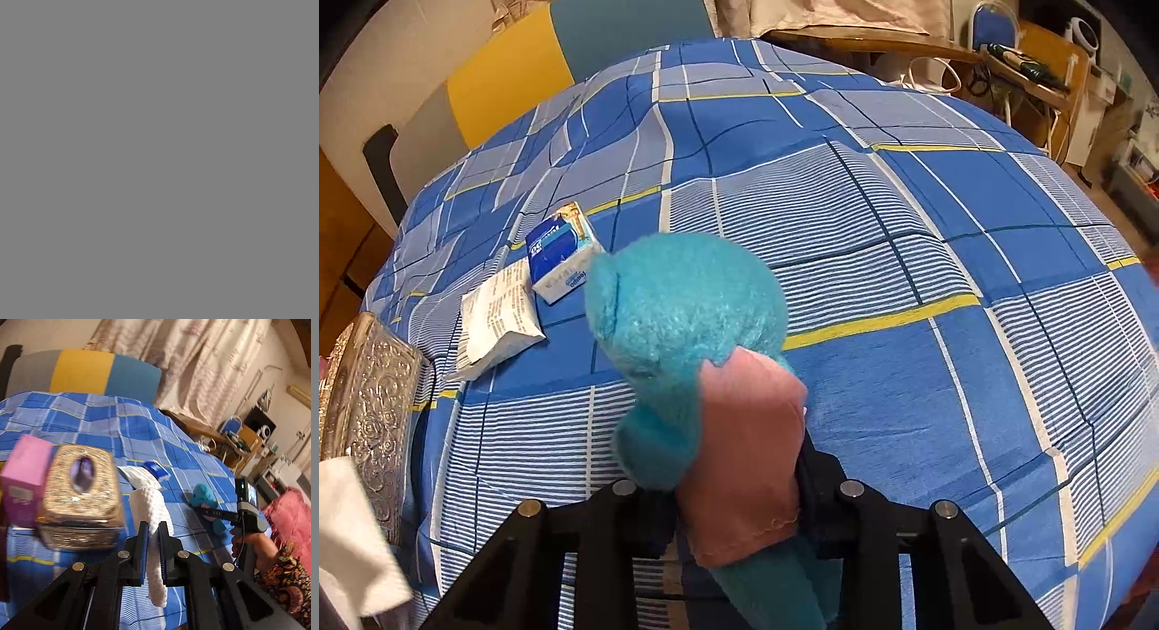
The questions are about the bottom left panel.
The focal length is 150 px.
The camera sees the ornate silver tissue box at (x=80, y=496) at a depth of 16.7 centimeters.
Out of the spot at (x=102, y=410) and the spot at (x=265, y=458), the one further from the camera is the spot at (x=265, y=458).
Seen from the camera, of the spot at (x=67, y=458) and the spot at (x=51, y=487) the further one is the spot at (x=67, y=458).
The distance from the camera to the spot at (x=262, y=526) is 22.4 centimeters.
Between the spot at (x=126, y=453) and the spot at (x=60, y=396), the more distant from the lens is the spot at (x=60, y=396).
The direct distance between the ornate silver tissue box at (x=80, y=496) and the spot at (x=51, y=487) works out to 4.2 centimeters.
